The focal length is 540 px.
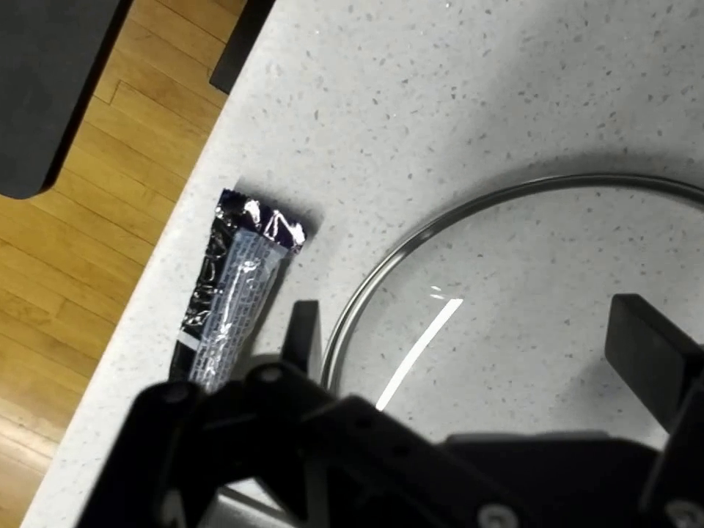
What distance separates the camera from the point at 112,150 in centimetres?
115.9

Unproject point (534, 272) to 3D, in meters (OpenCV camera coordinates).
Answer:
(0.095, 0.004, 0.276)

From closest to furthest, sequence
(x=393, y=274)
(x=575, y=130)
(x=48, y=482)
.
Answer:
(x=575, y=130)
(x=393, y=274)
(x=48, y=482)

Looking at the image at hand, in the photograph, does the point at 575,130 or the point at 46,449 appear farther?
the point at 46,449

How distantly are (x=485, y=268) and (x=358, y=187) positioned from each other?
7.9 cm

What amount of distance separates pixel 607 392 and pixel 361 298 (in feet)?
0.49

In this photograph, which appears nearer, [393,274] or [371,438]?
[371,438]

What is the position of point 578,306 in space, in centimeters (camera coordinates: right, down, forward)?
(12.0, 2.3, 28.1)

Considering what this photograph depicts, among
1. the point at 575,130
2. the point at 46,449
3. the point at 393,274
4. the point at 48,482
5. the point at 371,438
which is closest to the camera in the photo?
the point at 371,438

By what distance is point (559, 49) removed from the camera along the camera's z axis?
0.24 meters

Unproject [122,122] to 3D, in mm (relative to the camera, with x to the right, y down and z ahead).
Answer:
(-483, -299, 1136)

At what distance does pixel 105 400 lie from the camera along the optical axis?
322 millimetres

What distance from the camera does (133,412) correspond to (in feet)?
0.33

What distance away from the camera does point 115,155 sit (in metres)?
1.16

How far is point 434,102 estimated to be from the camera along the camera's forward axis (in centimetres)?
25.0

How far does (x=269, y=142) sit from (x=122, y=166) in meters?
1.03

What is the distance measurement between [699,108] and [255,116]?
0.682 ft

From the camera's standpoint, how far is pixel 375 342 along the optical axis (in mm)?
296

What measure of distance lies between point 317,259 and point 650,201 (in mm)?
169

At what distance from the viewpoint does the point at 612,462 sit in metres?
0.09

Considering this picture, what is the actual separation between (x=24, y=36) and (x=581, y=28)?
11.54 inches

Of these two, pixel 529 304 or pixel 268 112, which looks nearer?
pixel 268 112

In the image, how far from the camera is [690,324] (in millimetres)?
280
